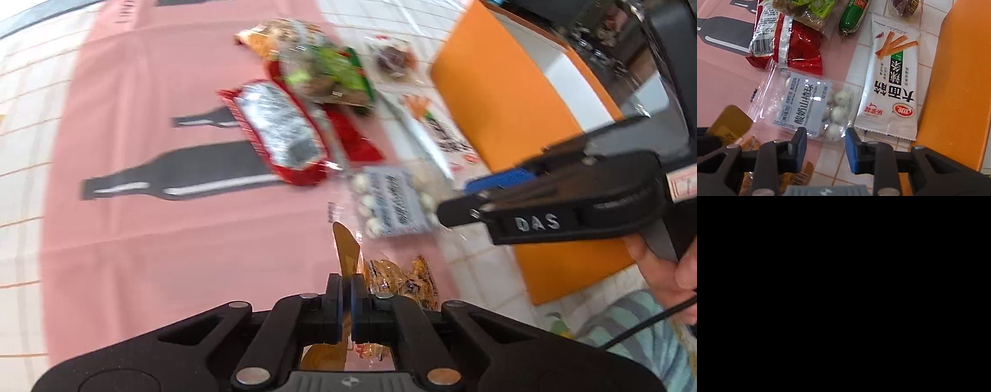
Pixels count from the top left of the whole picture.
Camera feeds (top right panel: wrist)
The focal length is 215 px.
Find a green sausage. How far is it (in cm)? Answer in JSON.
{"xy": [857, 8], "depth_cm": 23.7}
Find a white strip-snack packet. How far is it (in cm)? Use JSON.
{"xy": [892, 83], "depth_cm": 22.1}
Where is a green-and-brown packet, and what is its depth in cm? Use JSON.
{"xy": [808, 1], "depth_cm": 20.4}
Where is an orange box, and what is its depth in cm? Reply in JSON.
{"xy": [961, 61], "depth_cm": 15.8}
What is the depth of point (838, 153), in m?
0.20
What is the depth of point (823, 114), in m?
0.20
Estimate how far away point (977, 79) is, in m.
0.12
